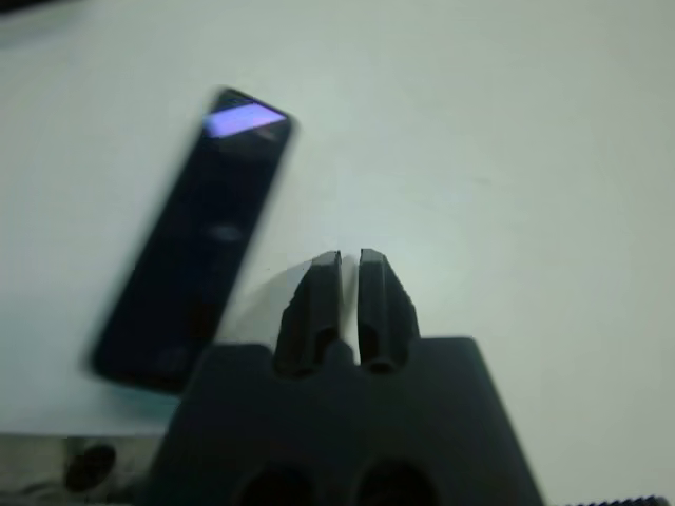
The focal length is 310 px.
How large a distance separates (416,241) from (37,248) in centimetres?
12.7

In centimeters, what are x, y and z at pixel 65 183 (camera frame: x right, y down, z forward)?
(-8.6, -2.7, 9.4)

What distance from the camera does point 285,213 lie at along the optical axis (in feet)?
0.38

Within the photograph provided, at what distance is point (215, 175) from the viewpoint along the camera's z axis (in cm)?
10.8

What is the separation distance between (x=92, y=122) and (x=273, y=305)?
8.3 cm

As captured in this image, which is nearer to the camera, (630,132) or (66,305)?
(66,305)

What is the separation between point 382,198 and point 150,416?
0.11 metres

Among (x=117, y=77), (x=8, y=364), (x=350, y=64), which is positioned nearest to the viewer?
(x=8, y=364)

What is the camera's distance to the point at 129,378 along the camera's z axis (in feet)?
0.30

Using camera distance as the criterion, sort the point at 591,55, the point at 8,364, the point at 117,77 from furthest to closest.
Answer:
the point at 591,55
the point at 117,77
the point at 8,364

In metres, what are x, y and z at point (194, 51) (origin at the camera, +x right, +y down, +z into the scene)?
(-0.057, -0.081, 0.114)

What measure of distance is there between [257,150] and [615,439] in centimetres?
21.6

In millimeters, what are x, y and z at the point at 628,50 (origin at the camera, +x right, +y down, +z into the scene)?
(197, -155, 210)

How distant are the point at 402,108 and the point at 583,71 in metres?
0.14

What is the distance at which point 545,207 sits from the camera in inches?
6.31

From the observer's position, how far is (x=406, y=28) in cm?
14.8

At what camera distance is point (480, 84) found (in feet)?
0.52

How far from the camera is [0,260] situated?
0.281 feet

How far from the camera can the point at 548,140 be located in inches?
6.63

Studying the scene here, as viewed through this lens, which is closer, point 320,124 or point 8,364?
point 8,364

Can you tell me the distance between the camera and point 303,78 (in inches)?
4.98

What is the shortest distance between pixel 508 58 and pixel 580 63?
61 millimetres

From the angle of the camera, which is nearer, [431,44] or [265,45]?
[265,45]
